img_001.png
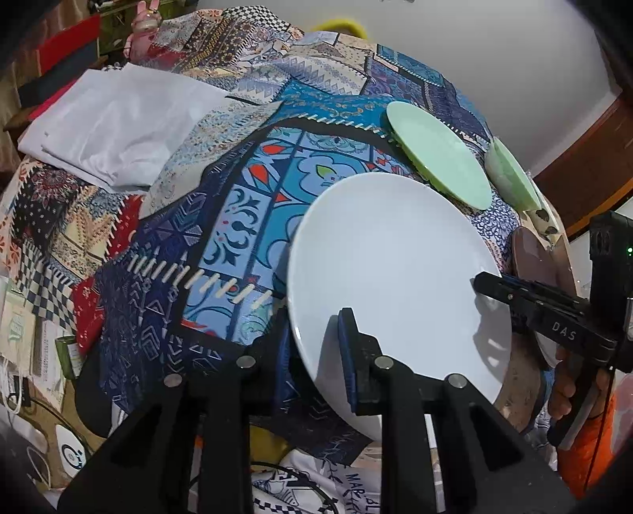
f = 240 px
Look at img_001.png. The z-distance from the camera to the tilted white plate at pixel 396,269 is 159 millimetres.
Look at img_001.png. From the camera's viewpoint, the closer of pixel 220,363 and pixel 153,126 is pixel 220,363.
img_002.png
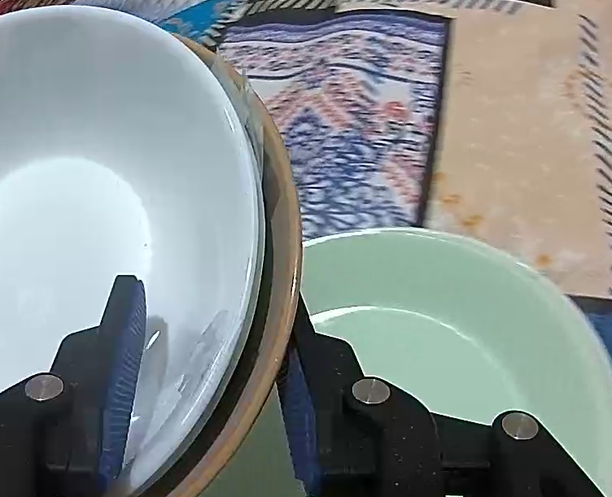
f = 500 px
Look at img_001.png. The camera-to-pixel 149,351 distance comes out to 112 millimetres.
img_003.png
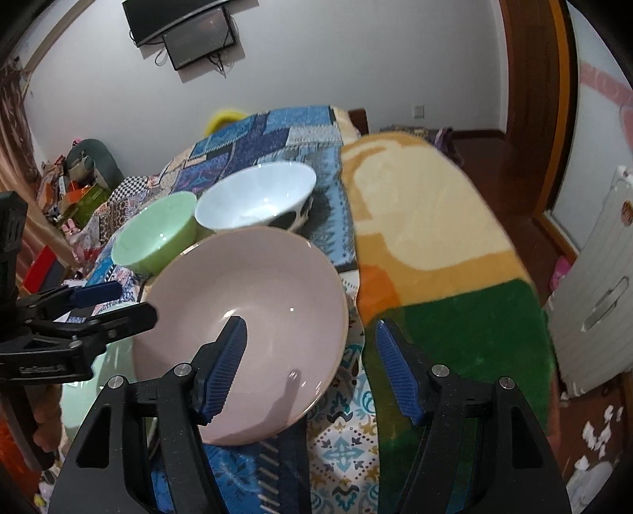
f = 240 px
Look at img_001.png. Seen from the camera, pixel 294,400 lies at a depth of 113 millimetres.
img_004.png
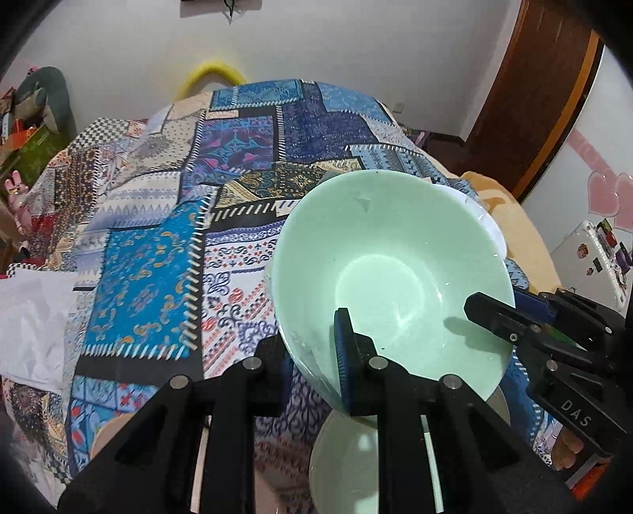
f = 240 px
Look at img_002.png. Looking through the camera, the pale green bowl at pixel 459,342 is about 198 millimetres away.
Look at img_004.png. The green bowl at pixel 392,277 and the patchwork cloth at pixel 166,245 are 250 millimetres apart.
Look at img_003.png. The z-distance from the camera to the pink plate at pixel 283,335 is 178 millimetres.
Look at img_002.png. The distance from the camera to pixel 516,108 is 273 millimetres.
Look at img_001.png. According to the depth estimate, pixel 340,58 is 460 millimetres from the camera.
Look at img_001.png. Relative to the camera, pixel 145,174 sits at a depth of 290 millimetres.
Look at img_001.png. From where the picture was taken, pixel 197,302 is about 118 millimetres away.
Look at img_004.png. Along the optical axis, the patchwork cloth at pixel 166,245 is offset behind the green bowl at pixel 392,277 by 92 millimetres.
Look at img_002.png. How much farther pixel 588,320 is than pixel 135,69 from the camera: 76 millimetres.
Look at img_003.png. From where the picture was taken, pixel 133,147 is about 1256 millimetres away.
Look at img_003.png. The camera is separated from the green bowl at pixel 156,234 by 325 millimetres.
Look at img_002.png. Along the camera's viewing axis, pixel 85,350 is 86 millimetres out.
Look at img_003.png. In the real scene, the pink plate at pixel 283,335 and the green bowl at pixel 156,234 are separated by 281 millimetres, point to point.
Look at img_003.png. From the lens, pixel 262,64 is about 1058 millimetres away.
